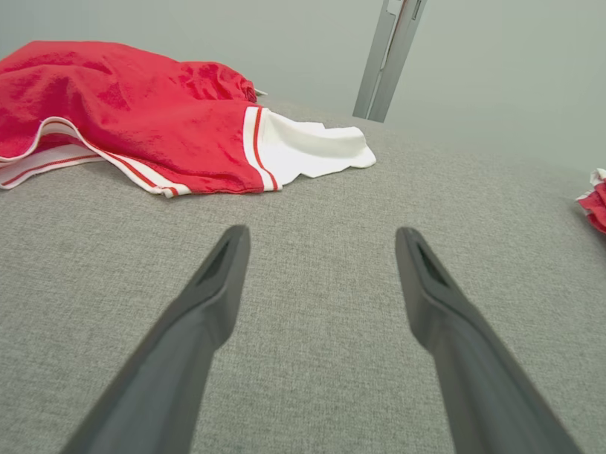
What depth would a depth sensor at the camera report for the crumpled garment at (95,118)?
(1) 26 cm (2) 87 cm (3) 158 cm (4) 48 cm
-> 1
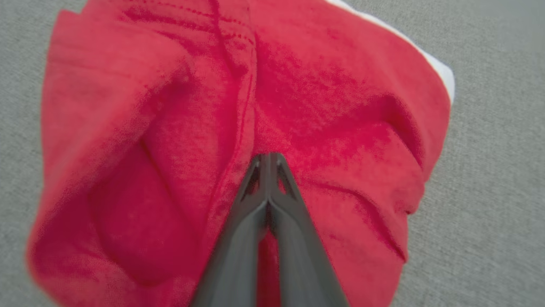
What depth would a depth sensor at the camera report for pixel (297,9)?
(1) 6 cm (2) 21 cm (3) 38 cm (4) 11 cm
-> 4
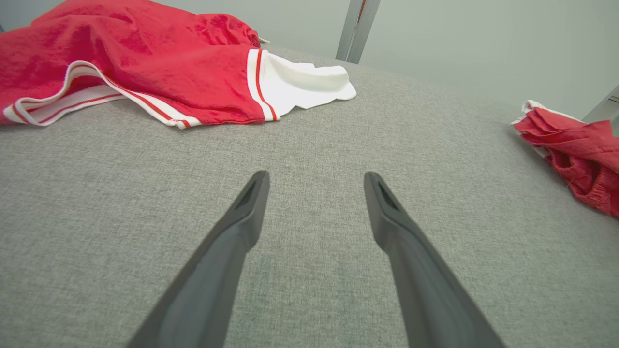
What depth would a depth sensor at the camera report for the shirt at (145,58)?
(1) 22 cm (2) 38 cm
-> 1
